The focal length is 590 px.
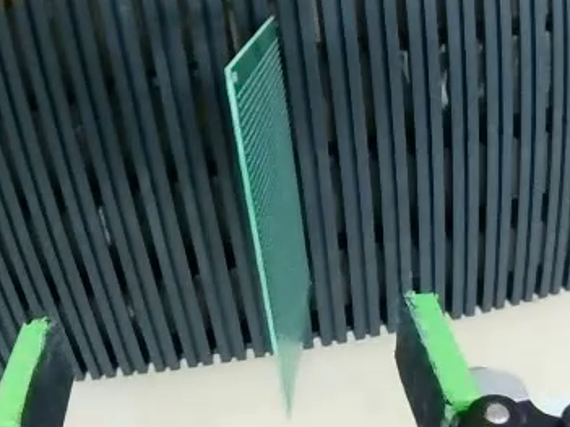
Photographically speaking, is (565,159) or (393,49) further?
(565,159)

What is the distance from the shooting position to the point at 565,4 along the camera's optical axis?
0.209 metres

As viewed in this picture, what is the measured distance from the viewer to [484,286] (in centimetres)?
26.4

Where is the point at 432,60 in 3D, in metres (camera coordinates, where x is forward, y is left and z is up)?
(0.214, -0.057, 0.057)

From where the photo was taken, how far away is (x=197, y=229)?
23.5cm

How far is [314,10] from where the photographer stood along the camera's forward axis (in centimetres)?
20.1

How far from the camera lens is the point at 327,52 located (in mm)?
210

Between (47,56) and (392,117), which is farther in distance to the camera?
(392,117)

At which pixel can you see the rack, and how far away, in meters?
(504, 124), 0.228 meters

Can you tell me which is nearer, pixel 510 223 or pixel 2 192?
pixel 2 192

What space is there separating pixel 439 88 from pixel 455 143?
0.082 ft

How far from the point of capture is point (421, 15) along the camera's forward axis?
207mm

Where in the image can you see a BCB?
(268, 187)

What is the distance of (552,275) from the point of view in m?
0.268

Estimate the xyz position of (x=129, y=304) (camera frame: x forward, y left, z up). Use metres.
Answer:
(0.251, 0.068, -0.041)

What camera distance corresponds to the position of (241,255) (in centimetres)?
24.4

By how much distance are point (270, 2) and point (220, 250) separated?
102mm

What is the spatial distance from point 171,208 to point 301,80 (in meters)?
0.072

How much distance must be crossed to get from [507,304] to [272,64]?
0.171 meters
